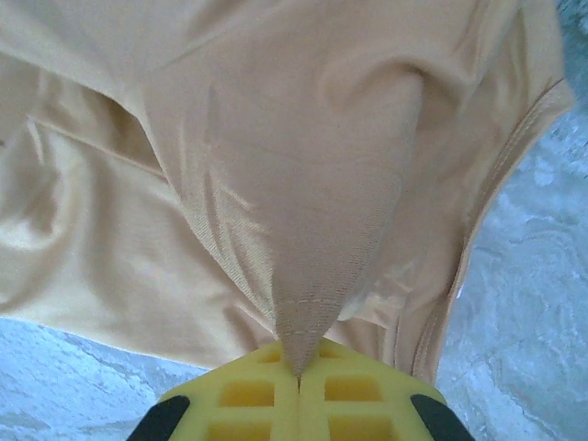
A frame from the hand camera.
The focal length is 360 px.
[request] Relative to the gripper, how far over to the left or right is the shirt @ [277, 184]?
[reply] 0.8 cm to the left.
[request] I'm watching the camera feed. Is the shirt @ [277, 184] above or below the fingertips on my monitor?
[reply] Above.
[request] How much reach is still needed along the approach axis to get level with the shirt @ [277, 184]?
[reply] 6.5 cm.
